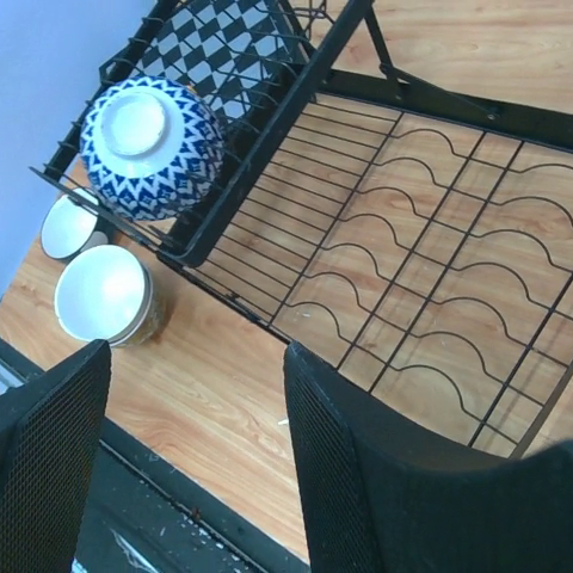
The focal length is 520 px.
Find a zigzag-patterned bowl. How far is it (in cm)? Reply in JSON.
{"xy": [152, 140], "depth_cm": 36.1}
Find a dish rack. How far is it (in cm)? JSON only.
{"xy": [426, 223], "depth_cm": 51.3}
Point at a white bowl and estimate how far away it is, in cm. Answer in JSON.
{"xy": [103, 289], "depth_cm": 64.9}
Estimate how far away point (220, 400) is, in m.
0.566
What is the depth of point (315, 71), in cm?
33.7
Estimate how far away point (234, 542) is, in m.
0.503
